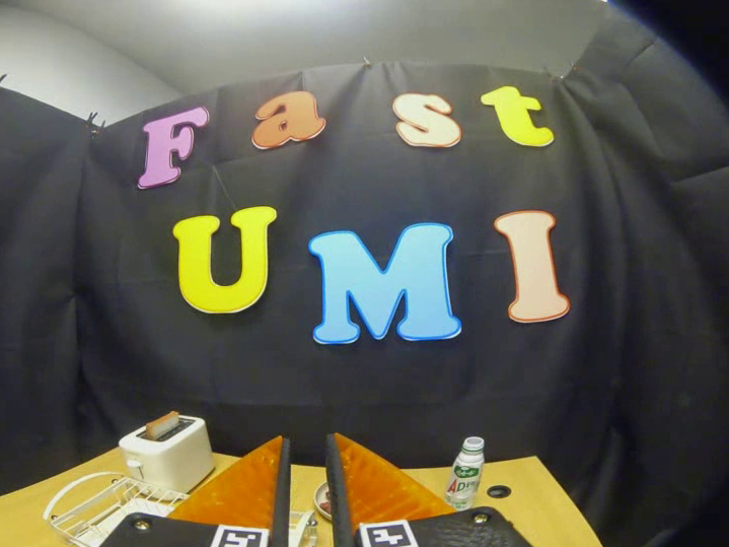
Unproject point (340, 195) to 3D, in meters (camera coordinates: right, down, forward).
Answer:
(-0.056, -0.229, 0.827)

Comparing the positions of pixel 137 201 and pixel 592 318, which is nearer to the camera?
pixel 592 318

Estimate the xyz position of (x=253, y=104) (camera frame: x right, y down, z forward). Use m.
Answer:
(-0.320, -0.636, 0.895)

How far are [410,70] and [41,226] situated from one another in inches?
53.12

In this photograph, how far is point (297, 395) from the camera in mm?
764

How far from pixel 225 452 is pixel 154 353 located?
1.293ft

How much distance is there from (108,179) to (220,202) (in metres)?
0.538

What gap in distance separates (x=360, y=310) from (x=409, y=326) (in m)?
0.123

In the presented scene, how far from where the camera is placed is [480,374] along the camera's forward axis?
2.402 ft

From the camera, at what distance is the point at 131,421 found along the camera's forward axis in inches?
30.59

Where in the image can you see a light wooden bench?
[551,518]

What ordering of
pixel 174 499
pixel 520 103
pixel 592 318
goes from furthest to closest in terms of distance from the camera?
pixel 520 103
pixel 592 318
pixel 174 499

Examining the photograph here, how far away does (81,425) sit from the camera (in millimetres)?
747

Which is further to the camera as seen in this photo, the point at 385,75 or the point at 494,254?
the point at 385,75

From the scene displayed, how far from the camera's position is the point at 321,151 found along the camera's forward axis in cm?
85.0

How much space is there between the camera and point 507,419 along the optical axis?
705mm

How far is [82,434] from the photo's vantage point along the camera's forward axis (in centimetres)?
73.5

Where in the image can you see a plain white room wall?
[54, 61]

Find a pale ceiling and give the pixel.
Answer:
[459, 10]

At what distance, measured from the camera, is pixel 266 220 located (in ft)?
2.721
